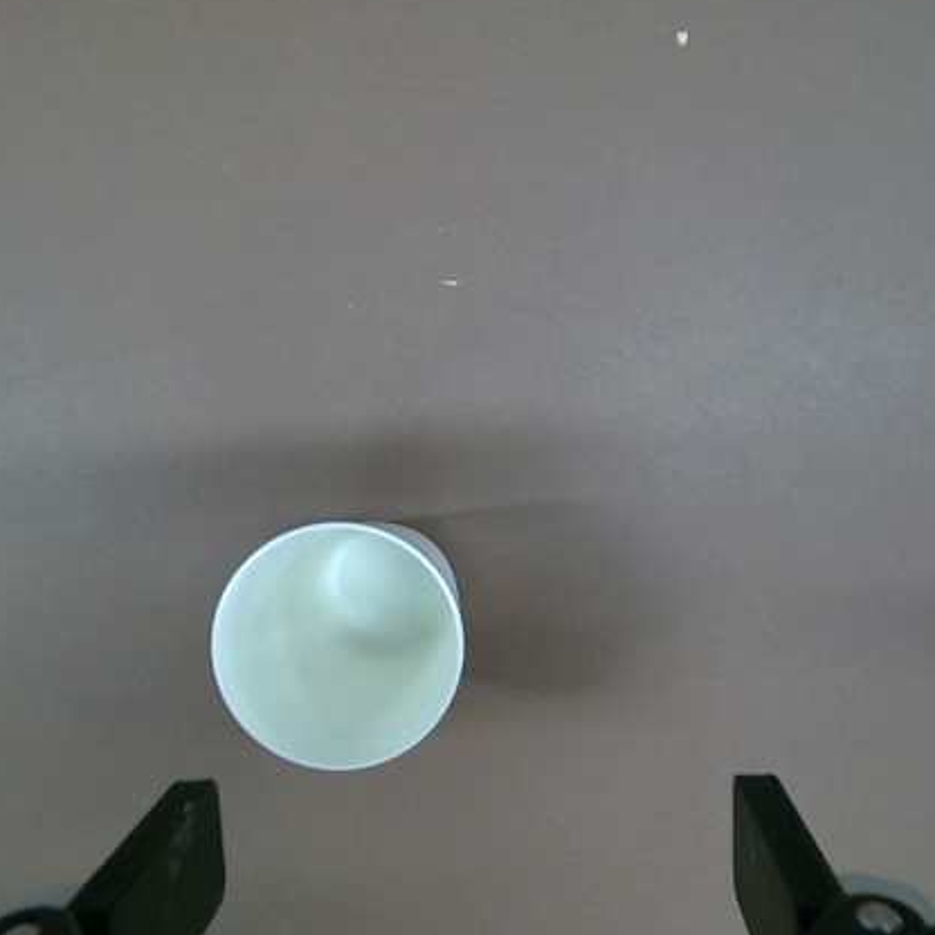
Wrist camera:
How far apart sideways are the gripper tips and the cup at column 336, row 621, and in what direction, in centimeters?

That's 6.5 centimeters to the left.

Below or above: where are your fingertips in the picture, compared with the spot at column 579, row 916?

In the picture, the fingertips are above the spot at column 579, row 916.

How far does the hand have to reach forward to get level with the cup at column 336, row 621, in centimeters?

17.6 centimeters or so.

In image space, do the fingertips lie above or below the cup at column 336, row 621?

In the picture, the fingertips are below the cup at column 336, row 621.

